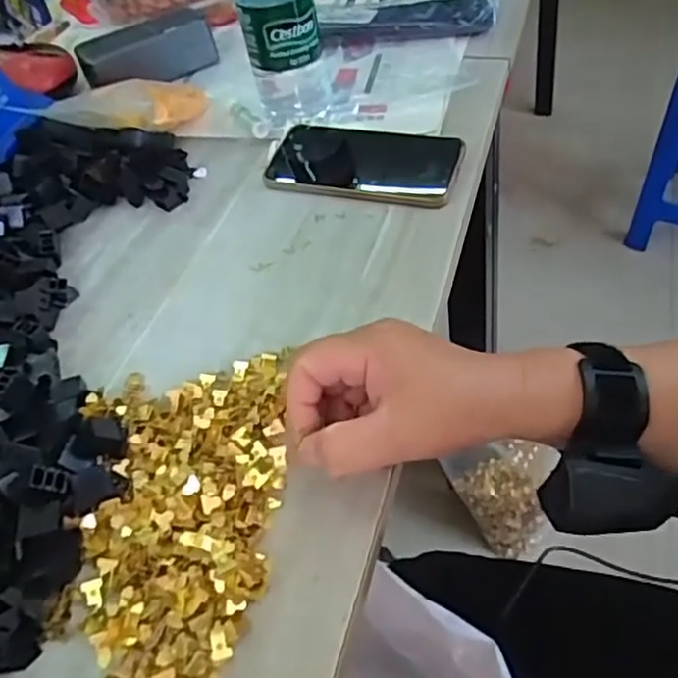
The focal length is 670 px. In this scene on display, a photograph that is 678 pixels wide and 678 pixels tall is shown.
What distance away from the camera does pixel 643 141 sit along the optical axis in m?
1.762

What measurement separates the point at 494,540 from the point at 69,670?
2.774 ft

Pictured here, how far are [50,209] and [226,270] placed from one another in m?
0.153

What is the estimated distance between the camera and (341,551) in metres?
0.342

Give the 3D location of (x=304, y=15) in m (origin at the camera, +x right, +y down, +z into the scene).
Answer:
(-0.027, -0.261, 0.521)

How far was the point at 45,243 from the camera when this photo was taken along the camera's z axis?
1.682 feet

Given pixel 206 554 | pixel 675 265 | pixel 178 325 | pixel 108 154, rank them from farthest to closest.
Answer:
pixel 675 265, pixel 108 154, pixel 178 325, pixel 206 554

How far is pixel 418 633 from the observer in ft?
1.768

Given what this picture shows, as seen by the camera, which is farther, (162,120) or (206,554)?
(162,120)

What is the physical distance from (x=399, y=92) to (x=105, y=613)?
0.482 m

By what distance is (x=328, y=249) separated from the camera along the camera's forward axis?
1.614ft

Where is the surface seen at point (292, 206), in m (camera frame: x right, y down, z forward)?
(-0.036, -0.107, 0.534)

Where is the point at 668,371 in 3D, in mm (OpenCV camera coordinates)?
(177, 17, 348)

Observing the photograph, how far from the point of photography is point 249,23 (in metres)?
0.522

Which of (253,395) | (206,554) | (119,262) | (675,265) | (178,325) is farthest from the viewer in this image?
(675,265)

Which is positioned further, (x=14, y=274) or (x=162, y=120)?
(x=162, y=120)

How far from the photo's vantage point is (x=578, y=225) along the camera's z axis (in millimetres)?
1529

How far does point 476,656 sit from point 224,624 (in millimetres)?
230

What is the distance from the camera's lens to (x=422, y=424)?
0.324 m

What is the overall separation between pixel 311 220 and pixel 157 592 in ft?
0.925

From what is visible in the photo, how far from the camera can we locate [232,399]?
1.349ft

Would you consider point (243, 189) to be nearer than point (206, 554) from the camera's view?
No
